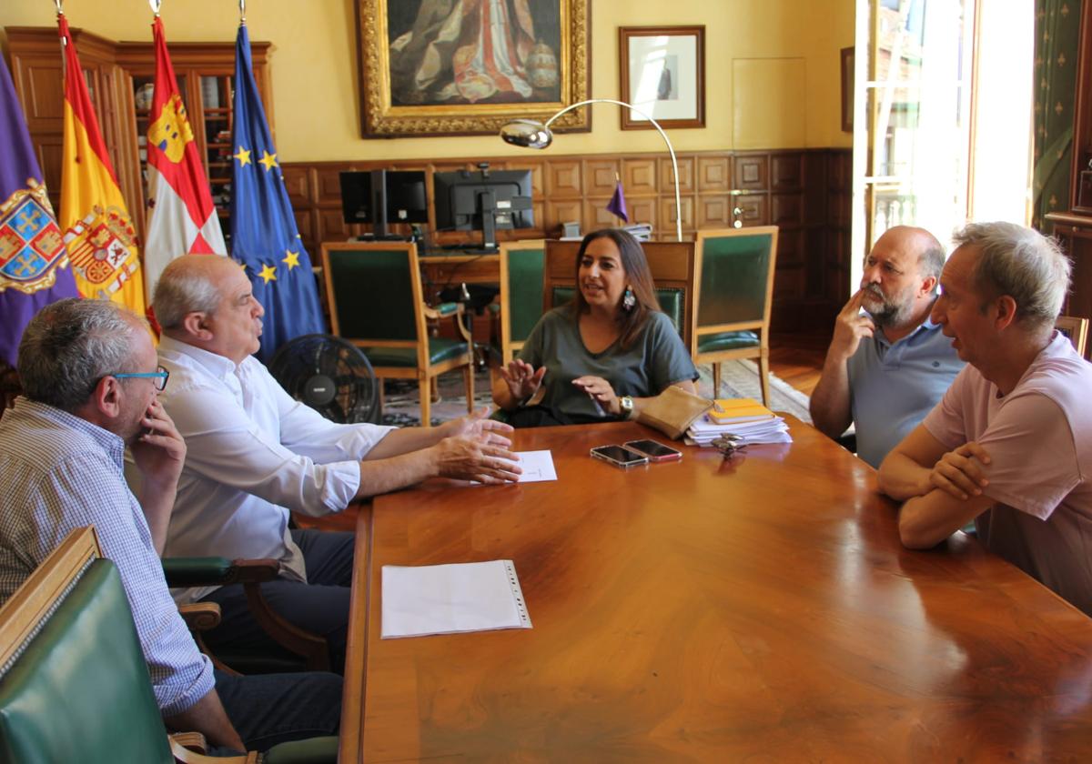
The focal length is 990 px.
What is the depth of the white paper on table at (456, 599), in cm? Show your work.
Edges: (381, 603), (523, 596)
Physical span across the view ≈ 22.5 cm
Apparent span = √((523 - 381)² + (603 - 596)²) = 142 px
Depth = focal length · physical span / apparent span = 990 · 22.5 / 142 = 156.9 cm
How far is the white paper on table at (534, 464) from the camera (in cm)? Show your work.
Edges: (519, 466), (555, 466)
Physical span across the view ≈ 8.2 cm
Apparent span = 555 - 519 = 36 px
Depth = focal length · physical span / apparent span = 990 · 8.2 / 36 = 225.5 cm
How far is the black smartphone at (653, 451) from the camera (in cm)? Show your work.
Edges: (628, 441), (677, 460)
Physical span across the view ≈ 12.3 cm
Apparent span = √((677 - 628)² + (460 - 441)²) = 53 px
Depth = focal length · physical span / apparent span = 990 · 12.3 / 53 = 229.8 cm
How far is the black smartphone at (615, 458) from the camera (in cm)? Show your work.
Edges: (595, 447), (641, 465)
Physical span across the view ≈ 11.5 cm
Apparent span = √((641 - 595)² + (465 - 447)²) = 49 px
Depth = focal length · physical span / apparent span = 990 · 11.5 / 49 = 232.3 cm
